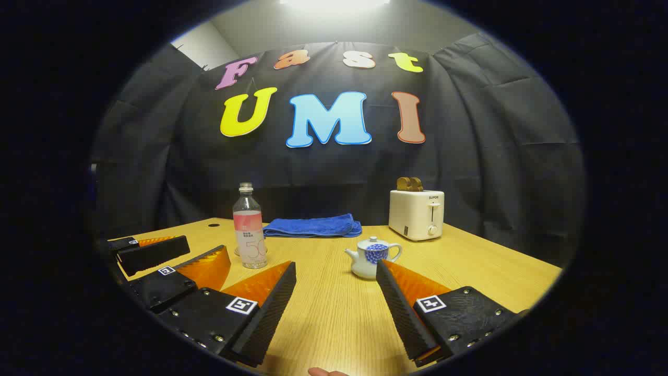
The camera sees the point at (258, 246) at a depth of 31.6 centimeters.
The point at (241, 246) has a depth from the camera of 30.0 centimeters.
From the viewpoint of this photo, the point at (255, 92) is 57.0 centimeters away.
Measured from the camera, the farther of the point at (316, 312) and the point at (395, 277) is the point at (316, 312).
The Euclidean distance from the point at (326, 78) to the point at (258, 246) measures 72.6 centimeters.
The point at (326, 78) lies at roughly 55.0 centimeters from the camera.
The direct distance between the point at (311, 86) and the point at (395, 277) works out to 73.1 centimeters.
